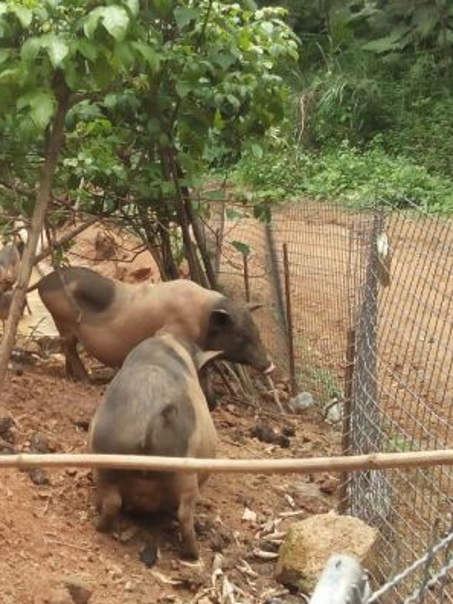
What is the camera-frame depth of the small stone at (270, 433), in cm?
616.0
